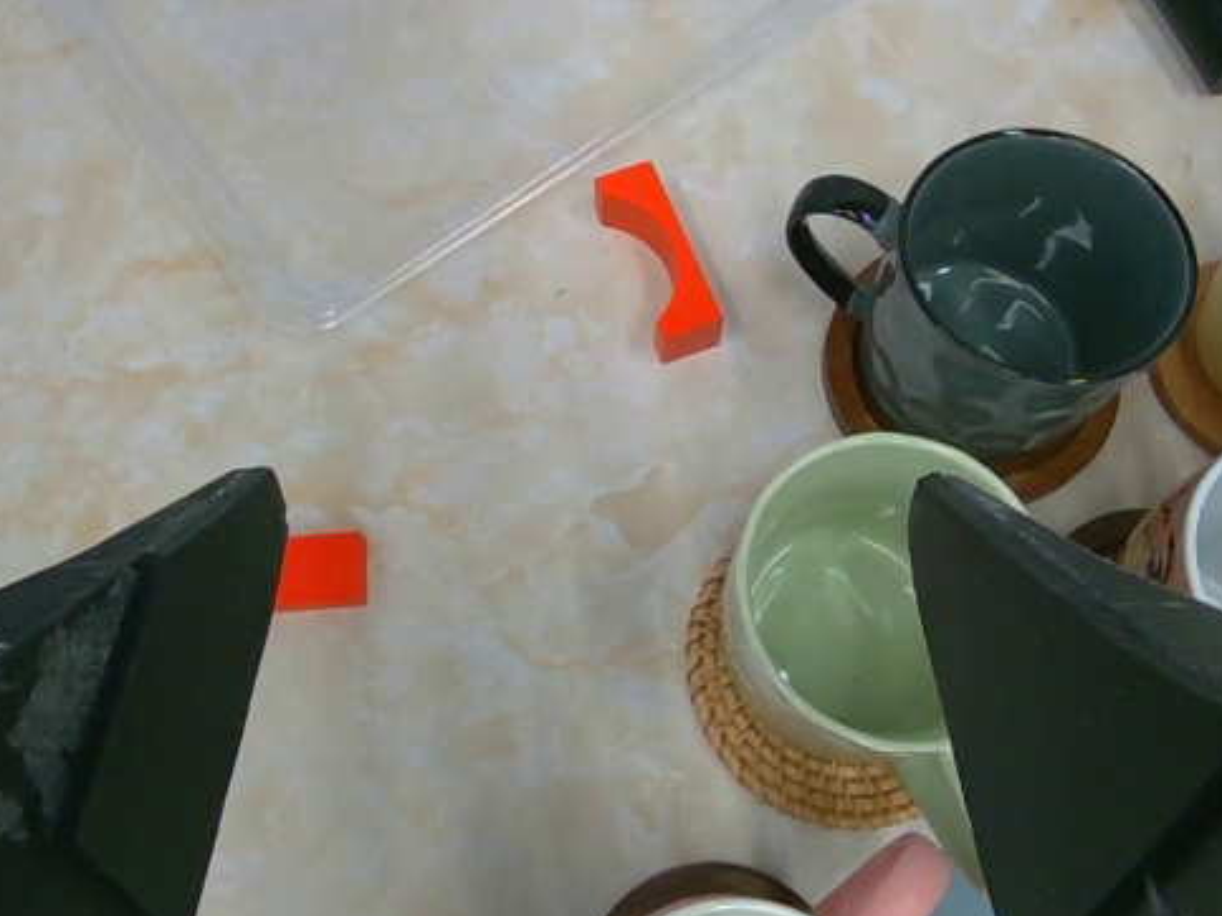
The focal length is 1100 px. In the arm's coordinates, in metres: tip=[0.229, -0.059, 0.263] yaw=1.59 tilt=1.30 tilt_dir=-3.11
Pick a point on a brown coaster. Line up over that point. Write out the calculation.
Brown coaster: pixel (841, 793)
Spot straight below the gripper: (620, 725)
Gap right in the picture ≈ 0.073 m
Gap up in the picture ≈ -0.022 m
Picture right, in the arm's axes = (cos(yaw), sin(yaw)) = (cos(1.59), sin(1.59)) = (-0.019, 1.000)
Picture up, in the arm's axes = (-sin(yaw), cos(yaw)) = (-1.000, -0.019)
Move = gap right * picture right + gap up * picture up = 0.073 * (-0.019, 1.000) + (-0.022) * (-1.000, -0.019) = (0.021, 0.073) m
Target = tip + move = (0.229, -0.059) + (0.021, 0.073) = (0.250, 0.014) m
Length of the move = sqrt(0.021^2 + 0.073^2) = 0.076 m
Already lined up (within 0.02 m)? 0.076 >= 0.02, so no
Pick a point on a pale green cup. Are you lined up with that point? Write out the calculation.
Pale green cup: pixel (818, 616)
Spot straight below the gripper: (620, 725)
Gap right in the picture ≈ 0.069 m
Gap up in the picture ≈ 0.034 m
Picture right, in the arm's axes = (cos(yaw), sin(yaw)) = (cos(1.59), sin(1.59)) = (-0.019, 1.000)
Picture up, in the arm's axes = (-sin(yaw), cos(yaw)) = (-1.000, -0.019)
Move = gap right * picture right + gap up * picture up = 0.069 * (-0.019, 1.000) + 0.034 * (-1.000, -0.019) = (-0.035, 0.068) m
Target = tip + move = (0.229, -0.059) + (-0.035, 0.068) = (0.194, 0.009) m
Length of the move = sqrt((-0.035)^2 + 0.068^2) = 0.076 m
Lined up (within 0.02 m)? 0.076 >= 0.02, so no
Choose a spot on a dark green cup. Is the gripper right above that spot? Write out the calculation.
Dark green cup: pixel (1028, 299)
Spot straight below the gripper: (620, 725)
Gap right in the picture ≈ 0.157 m
Gap up in the picture ≈ 0.151 m
Picture right, in the arm's axes = (cos(yaw), sin(yaw)) = (cos(1.59), sin(1.59)) = (-0.019, 1.000)
Picture up, in the arm's axes = (-sin(yaw), cos(yaw)) = (-1.000, -0.019)
Move = gap right * picture right + gap up * picture up = 0.157 * (-0.019, 1.000) + 0.151 * (-1.000, -0.019) = (-0.154, 0.154) m
Target = tip + move = (0.229, -0.059) + (-0.154, 0.154) = (0.075, 0.095) m
Length of the move = sqrt((-0.154)^2 + 0.154^2) = 0.218 m
Lined up (within 0.02 m)? 0.218 >= 0.02, so no
